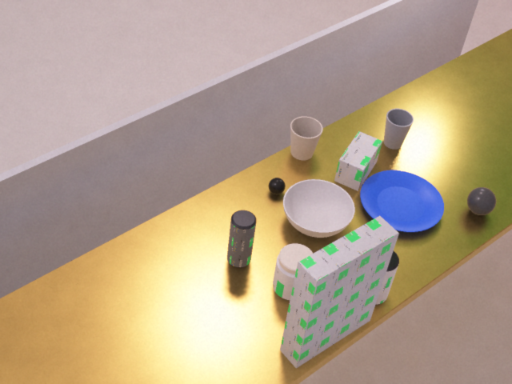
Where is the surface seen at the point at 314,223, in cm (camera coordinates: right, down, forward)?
(13.4, 7.2, 190.2)

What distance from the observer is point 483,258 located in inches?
109.93

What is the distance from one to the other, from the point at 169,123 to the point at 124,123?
139 mm

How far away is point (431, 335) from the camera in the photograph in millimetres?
2556

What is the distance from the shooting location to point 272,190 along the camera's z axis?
193.7 centimetres

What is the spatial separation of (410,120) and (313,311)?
745 mm

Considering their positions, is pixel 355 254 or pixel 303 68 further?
pixel 303 68

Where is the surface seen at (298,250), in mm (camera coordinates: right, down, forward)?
(86, 121, 1712)

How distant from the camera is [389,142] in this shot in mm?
2094

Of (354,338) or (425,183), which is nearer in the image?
(354,338)

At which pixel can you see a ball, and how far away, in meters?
(482, 201), 1.929 meters

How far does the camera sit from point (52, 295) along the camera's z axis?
1.702 m

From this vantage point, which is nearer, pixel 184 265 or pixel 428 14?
pixel 184 265

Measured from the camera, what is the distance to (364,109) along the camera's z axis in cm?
220.7

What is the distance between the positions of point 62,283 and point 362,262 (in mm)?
634

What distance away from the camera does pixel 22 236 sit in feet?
6.321

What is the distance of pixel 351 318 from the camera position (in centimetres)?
165.4

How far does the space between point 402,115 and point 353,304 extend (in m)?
0.657
